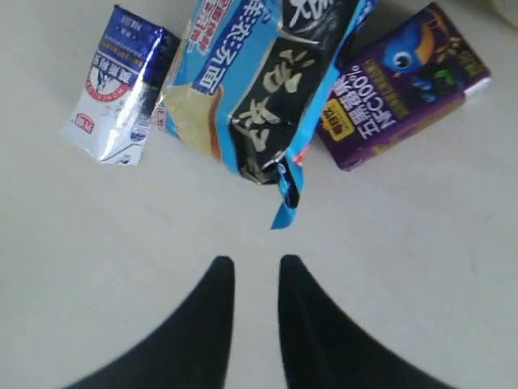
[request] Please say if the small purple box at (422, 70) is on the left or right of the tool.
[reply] Right
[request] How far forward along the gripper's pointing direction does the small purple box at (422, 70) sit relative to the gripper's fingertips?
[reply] 4.3 in
